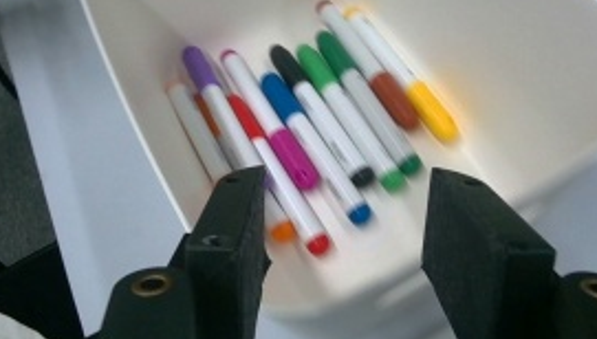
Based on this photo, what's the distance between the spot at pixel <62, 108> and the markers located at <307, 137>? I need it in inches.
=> ~8.3 inches
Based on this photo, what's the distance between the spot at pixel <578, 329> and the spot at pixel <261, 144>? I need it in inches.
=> ~10.6 inches
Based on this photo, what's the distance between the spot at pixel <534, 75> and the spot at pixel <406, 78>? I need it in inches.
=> ~4.0 inches
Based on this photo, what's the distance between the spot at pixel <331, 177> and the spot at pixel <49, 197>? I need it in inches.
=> ~8.3 inches
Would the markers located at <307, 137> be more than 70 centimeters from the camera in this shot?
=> no
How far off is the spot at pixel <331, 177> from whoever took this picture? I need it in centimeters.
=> 30.5 centimeters.
